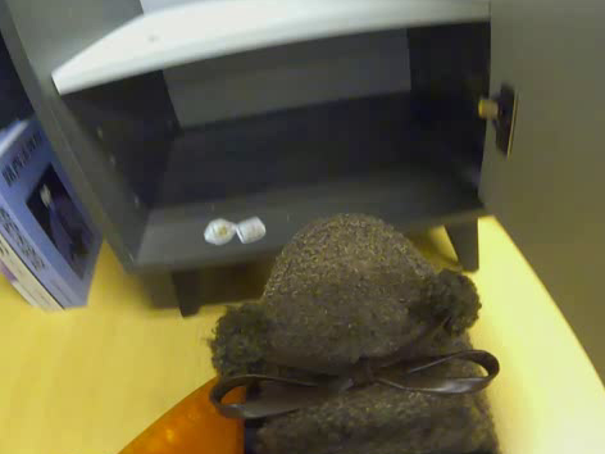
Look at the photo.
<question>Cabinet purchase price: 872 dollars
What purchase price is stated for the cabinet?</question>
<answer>The stated purchase price of the cabinet is 872 dollars.</answer>
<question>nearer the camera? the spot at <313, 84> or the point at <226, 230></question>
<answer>Pretty sure it's the point at <226, 230>.</answer>
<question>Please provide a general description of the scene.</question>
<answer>A small grey cabinet stands open on a pale yellowish surface, with some books to its left. A dark brown, fuzzy item decorated with a bow is in front of it, and a small whitish object lies inside. Part of an orange object is visible at the bottom of the view.</answer>
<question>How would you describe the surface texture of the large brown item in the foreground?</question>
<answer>It has a fuzzy, speckled texture.</answer>
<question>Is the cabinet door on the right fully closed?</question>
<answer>No, it is open.</answer>
